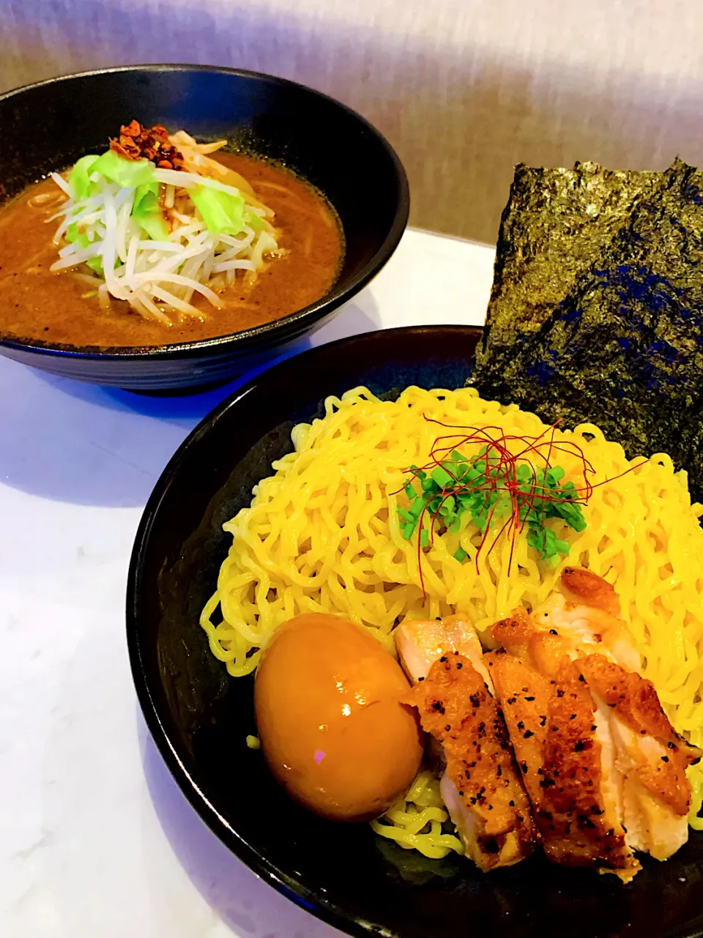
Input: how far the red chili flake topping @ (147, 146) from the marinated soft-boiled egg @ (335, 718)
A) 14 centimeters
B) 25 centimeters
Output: B)
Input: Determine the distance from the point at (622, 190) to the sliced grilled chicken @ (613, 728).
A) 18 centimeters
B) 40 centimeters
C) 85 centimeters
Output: A)
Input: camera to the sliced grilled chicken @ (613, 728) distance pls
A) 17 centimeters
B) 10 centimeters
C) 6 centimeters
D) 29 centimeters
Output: D)
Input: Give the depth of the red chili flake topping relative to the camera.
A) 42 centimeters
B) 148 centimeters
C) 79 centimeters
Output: A)
